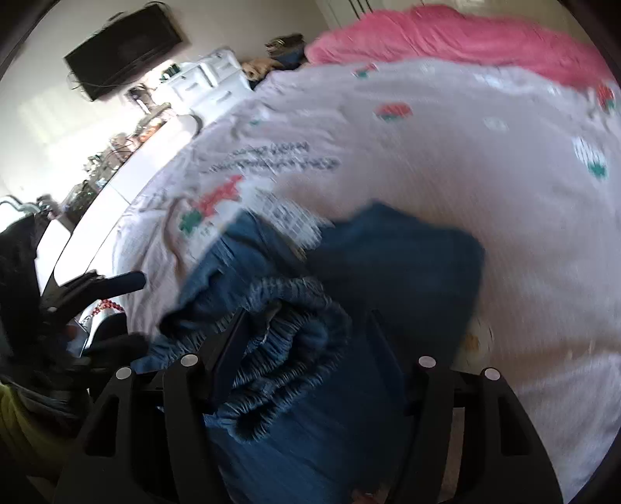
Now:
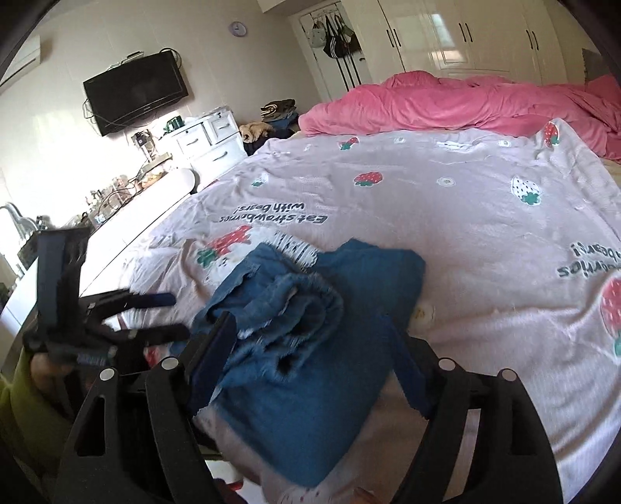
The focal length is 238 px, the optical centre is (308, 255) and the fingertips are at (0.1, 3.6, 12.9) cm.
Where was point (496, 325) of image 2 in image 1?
[569, 378]
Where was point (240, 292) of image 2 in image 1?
[209, 297]
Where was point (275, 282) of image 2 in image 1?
[248, 295]
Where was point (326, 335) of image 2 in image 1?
[322, 376]
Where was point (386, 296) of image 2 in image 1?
[424, 307]
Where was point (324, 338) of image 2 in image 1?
[317, 380]
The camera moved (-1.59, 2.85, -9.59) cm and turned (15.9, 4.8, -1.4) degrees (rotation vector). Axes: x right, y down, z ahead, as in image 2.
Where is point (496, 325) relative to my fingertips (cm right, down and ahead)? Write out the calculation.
Same point in image 1: (569, 378)
Lens distortion: too large to triangulate
Depth ≈ 14.3 cm
Right of the camera ≈ 15.4 cm
Down from the camera ≈ 5.8 cm
Offset = (right, down, depth) − fingertips = (15.4, 5.8, 14.3) − (0.1, 3.6, 12.9) = (15.3, 2.2, 1.4) cm
Between the fingers? no
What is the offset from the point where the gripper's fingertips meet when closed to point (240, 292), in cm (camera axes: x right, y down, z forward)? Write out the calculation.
Same point in image 1: (209, 297)
Lens distortion: small
With the camera's turn undone = (209, 297) rotated by (-15.9, -4.8, 1.4) degrees = (172, 371)
Parallax in y = 371 − 292 = 79 px
Pixels from centre = 371 − 255 = 116 px
Depth = (focal length × move down − pixels from centre × move ahead) / parallax = (238 × 2.85 − 116 × (-9.59)) / 79 = (678.3 − (-1112.44)) / 79 = 1790.74 / 79 = 22.7 cm
Right of the camera ≈ -6.8 cm
Down from the camera ≈ 3.7 cm
Offset = (right, down, depth) − fingertips = (-6.8, 3.7, 22.7) − (0.1, 3.6, 12.9) = (-6.9, 0.1, 9.8) cm
Between the fingers? no
